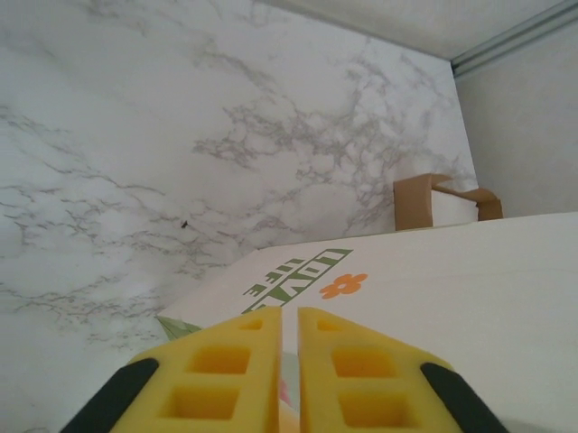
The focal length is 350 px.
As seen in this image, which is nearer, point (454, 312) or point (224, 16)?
point (454, 312)

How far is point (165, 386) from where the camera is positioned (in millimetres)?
58

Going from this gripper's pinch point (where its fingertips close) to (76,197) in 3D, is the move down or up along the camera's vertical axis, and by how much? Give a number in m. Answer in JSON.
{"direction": "up", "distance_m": 0.043}

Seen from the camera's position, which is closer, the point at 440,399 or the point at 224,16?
the point at 440,399

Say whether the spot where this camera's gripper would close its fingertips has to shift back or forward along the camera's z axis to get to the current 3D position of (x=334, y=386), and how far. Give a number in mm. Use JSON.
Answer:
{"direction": "back", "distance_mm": 37}

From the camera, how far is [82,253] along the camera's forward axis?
24.8cm

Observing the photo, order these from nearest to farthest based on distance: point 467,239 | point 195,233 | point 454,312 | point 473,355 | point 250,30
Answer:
point 473,355 → point 454,312 → point 467,239 → point 195,233 → point 250,30

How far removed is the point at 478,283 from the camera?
5.21 inches

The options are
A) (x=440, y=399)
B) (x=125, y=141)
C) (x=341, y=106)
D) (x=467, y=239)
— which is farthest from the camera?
(x=341, y=106)

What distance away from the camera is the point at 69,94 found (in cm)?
25.9

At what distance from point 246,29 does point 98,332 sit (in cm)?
31.9

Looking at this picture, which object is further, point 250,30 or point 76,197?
point 250,30

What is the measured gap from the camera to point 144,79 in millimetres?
296

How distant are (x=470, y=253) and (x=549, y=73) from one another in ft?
2.140

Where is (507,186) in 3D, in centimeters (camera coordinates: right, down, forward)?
(42.9, -5.6, 68.5)

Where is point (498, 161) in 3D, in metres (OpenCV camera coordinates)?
(0.417, -0.105, 0.692)

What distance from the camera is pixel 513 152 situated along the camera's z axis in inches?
26.44

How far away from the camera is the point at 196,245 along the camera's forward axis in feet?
0.987

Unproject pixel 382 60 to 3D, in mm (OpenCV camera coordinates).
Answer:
(141, -230, 524)

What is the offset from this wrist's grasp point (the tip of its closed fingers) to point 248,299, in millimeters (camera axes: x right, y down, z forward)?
(-25, 21, 120)

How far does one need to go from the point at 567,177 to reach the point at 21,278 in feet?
2.532

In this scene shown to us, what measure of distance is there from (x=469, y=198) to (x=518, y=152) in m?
0.196

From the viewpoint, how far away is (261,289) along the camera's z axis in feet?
0.734

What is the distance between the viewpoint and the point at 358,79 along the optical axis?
0.480 meters

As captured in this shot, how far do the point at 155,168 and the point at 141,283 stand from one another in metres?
0.093

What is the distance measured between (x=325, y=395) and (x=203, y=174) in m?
0.280

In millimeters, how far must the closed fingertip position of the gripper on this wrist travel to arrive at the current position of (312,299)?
82
